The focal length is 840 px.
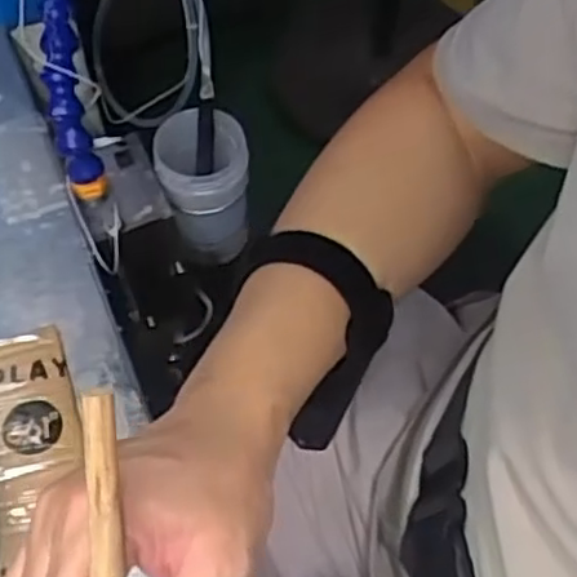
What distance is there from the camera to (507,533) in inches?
14.55

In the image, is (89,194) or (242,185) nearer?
(89,194)

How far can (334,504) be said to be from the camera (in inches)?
22.01

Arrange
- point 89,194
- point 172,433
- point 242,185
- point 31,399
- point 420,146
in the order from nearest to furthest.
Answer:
point 172,433 < point 420,146 < point 31,399 < point 89,194 < point 242,185

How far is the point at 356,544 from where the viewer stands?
561 mm

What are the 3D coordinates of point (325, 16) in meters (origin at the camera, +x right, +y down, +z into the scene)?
(0.069, -0.509, 1.564)

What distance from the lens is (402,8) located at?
1688 mm

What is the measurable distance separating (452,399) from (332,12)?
1.24 meters

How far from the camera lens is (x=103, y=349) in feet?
1.68

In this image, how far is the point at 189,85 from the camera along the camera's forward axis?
0.73 metres

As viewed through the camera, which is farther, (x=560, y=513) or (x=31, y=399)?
(x=31, y=399)

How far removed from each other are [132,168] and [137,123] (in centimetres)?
11.4

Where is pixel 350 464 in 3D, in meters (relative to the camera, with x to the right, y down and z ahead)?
(0.040, 0.115, 0.558)

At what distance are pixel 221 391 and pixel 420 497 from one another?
167mm

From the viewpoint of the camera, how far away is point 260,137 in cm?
177.9

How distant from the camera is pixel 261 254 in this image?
394mm

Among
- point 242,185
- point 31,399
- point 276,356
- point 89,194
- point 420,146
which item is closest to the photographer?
point 276,356

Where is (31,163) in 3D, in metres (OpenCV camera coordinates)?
(-0.179, -0.087, 0.573)

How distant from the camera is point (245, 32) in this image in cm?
149.6

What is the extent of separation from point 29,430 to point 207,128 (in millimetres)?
300

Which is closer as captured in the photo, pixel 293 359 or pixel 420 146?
pixel 293 359

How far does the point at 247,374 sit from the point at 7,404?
0.20 metres

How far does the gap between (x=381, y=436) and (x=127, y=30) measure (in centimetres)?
121.7
